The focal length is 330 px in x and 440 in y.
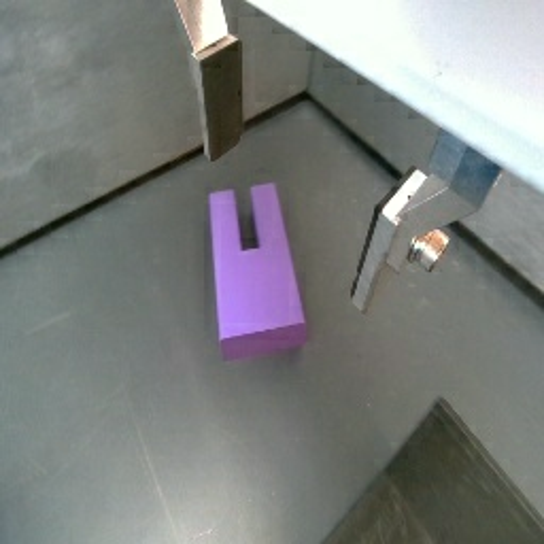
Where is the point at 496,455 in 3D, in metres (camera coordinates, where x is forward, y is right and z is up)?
(0.179, 0.125, -0.074)

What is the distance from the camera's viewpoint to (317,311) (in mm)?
227

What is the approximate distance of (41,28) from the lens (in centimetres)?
25.1

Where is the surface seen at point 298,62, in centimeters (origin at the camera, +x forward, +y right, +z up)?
(34.4, 3.4, 16.5)

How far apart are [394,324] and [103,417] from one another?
186mm

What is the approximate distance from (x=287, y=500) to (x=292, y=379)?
5.1 centimetres

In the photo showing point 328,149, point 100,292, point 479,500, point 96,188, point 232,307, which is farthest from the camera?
point 328,149

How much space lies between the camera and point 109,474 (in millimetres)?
178

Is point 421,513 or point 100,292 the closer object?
point 421,513

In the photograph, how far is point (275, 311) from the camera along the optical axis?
0.666 feet

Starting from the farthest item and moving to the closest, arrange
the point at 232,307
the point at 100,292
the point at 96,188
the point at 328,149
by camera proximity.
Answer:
the point at 328,149, the point at 96,188, the point at 100,292, the point at 232,307

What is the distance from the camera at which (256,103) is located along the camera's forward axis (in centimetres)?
32.8

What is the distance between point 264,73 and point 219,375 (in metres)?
0.23

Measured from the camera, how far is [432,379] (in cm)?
20.1

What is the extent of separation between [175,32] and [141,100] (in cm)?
5.5

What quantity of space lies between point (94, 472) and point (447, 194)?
7.63 inches

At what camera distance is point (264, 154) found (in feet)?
1.02

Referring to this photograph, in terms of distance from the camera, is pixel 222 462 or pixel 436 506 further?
pixel 222 462

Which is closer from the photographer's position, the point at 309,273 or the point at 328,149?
the point at 309,273

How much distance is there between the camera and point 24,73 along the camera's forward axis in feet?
0.82

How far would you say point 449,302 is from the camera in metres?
0.23

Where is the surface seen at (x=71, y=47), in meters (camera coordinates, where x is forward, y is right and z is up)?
(0.259, -0.153, 0.134)

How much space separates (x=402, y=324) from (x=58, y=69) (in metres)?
0.29
